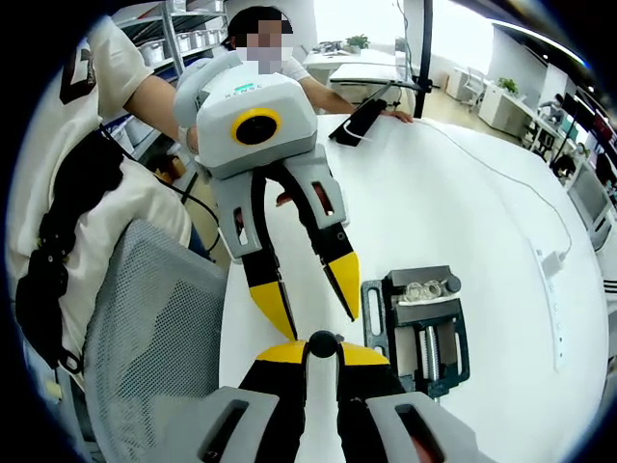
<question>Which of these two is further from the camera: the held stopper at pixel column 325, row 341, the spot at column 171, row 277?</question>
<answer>That would be the spot at column 171, row 277.</answer>
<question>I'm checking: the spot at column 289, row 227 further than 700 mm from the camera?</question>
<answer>no</answer>
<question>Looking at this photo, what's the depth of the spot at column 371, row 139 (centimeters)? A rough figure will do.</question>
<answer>43 cm or so.</answer>
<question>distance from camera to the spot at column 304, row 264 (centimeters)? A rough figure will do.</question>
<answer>Somewhere near 27 cm.</answer>
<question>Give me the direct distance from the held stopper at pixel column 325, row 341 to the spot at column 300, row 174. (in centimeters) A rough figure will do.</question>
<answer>They're about 11 cm apart.</answer>
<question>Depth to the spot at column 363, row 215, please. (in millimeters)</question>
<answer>Estimated at 309 mm.</answer>
